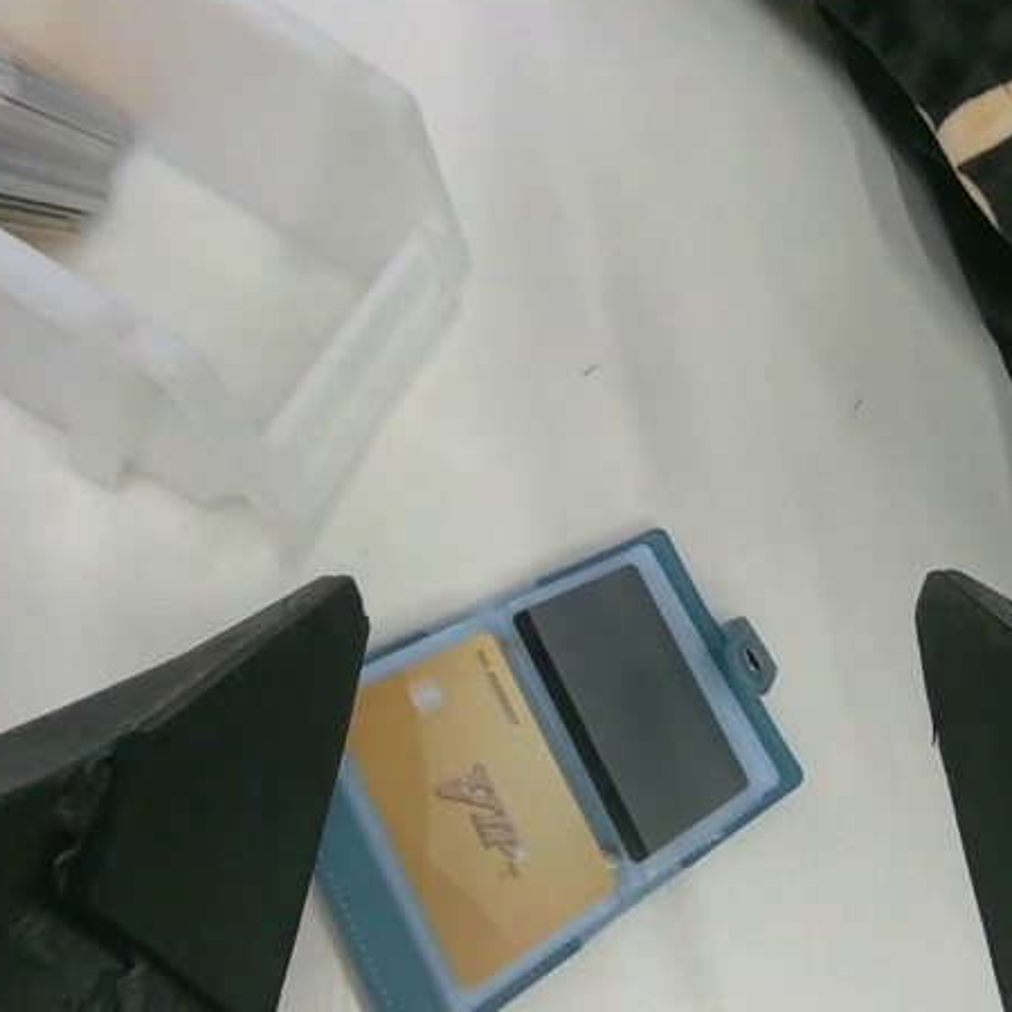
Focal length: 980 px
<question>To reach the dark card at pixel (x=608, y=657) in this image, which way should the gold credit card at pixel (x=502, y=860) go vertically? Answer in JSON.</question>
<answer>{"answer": "up"}</answer>
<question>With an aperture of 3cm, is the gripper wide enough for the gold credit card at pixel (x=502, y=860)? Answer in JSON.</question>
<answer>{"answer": false}</answer>
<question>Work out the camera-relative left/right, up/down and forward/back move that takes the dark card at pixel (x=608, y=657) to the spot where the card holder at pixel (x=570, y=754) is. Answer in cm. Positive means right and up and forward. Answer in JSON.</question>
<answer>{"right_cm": -1.1, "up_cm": -2.6, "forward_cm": -2.2}</answer>
